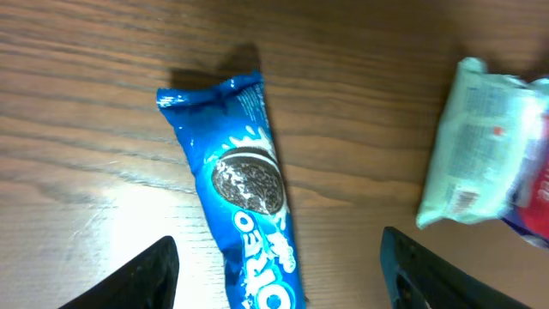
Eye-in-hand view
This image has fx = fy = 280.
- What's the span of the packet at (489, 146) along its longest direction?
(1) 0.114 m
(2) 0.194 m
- 1
